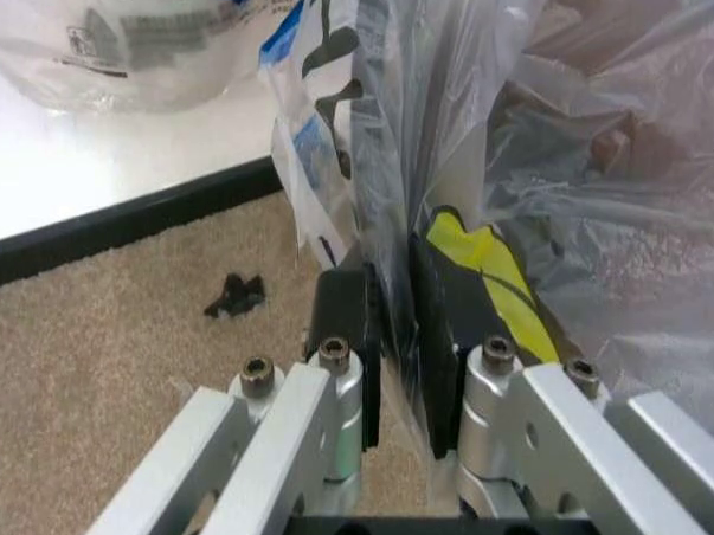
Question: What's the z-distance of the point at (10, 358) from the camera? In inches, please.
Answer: 15.3 in or so.

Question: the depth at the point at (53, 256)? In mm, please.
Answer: I'd say 410 mm.

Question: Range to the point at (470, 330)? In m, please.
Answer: It's 0.094 m away.

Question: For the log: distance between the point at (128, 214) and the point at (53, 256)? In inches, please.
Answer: The distance is about 3.3 in.

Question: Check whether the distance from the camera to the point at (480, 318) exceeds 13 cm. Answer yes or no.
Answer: No

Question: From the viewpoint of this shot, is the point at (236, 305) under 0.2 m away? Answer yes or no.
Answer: No

